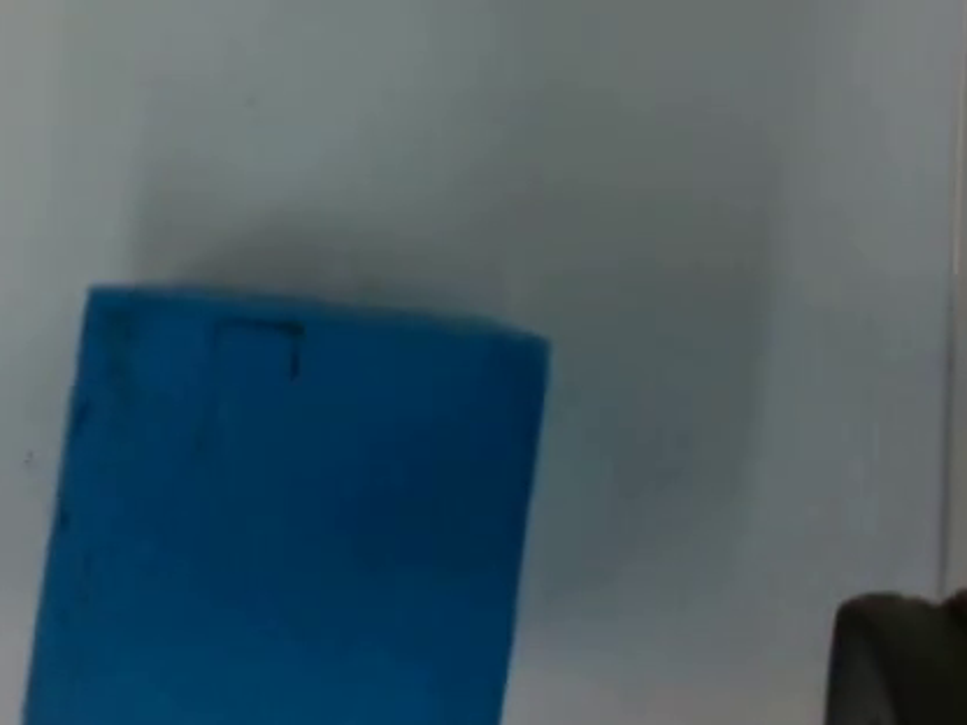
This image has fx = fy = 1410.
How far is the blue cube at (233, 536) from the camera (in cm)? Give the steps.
True span ≈ 4.6 cm
Opposite edges: (56, 513), (519, 575)
Apparent span = sqrt((519 - 56)^2 + (575 - 513)^2) = 467 px
Distance = focal length * true span / apparent span = 1410 * 4.6 / 467 = 13.9 cm
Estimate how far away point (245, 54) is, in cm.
19.4
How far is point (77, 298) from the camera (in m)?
0.194
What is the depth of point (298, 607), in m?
0.141
